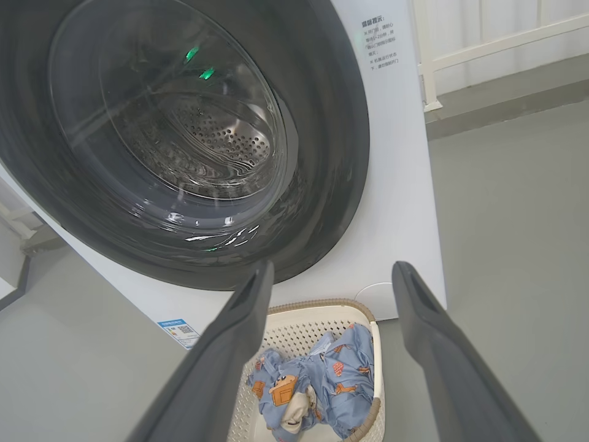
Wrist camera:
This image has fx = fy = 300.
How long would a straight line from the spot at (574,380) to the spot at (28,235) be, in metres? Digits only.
2.258
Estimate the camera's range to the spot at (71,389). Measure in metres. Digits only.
0.792
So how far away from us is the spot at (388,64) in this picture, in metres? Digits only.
0.319
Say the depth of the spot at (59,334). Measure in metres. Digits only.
1.023
